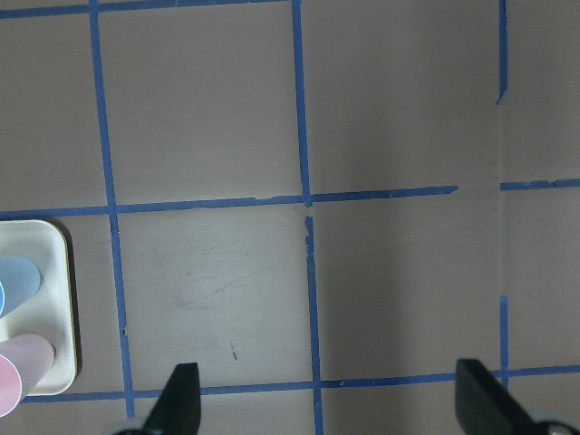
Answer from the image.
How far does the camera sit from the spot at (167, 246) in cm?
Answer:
52.2 centimetres
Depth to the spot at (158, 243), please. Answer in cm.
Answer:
52.2 centimetres
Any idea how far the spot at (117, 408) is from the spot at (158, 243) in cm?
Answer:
22.4 centimetres
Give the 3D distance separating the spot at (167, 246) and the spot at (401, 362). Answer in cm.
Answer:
33.2 centimetres
